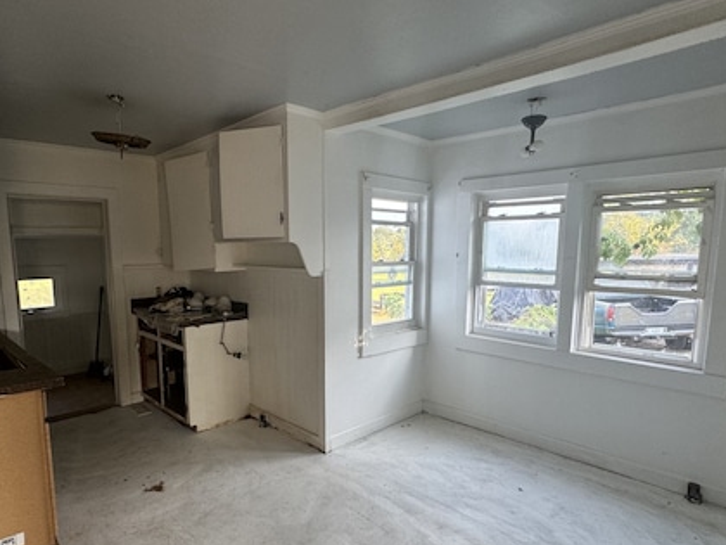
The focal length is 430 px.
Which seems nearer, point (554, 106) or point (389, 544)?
point (389, 544)

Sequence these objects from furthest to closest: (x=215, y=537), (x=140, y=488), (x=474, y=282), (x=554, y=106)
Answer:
(x=474, y=282) → (x=554, y=106) → (x=140, y=488) → (x=215, y=537)

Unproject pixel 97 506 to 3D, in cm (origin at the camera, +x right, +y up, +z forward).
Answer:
(-153, -135, 224)

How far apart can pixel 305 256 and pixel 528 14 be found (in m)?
1.75

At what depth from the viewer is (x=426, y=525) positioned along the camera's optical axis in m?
2.28

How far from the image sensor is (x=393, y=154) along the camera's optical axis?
3539 mm

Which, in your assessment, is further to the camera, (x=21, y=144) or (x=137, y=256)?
(x=137, y=256)

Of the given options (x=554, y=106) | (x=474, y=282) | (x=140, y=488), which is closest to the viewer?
(x=140, y=488)

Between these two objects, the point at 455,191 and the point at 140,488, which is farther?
the point at 455,191

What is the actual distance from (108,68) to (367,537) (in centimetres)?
271

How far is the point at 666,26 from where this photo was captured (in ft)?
6.00

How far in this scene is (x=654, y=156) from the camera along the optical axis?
287 cm

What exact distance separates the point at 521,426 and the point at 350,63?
9.22 ft

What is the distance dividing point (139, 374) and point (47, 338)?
5.61 feet

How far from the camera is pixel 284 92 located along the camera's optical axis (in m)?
2.58

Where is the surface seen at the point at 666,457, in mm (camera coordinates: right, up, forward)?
(1844, -1159, 2808)

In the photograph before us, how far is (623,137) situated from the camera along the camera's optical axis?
9.78ft

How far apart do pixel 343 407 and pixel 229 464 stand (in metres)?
0.91

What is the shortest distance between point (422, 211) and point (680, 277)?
5.91ft

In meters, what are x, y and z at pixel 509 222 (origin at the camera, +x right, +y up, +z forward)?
(1.10, 0.37, 3.56)

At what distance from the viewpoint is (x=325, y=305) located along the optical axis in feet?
10.1

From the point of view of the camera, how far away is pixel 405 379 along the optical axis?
375 centimetres

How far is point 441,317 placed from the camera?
12.6 feet
